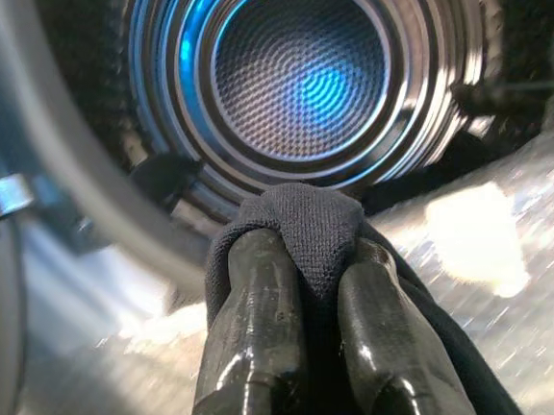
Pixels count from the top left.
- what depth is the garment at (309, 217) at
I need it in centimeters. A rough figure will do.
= 8
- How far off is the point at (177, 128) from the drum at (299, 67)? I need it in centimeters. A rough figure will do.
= 26
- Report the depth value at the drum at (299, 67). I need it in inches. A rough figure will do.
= 29
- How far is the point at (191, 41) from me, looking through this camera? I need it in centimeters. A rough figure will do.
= 73
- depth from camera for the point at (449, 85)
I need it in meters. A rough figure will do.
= 0.61
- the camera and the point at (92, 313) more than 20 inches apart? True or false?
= False.
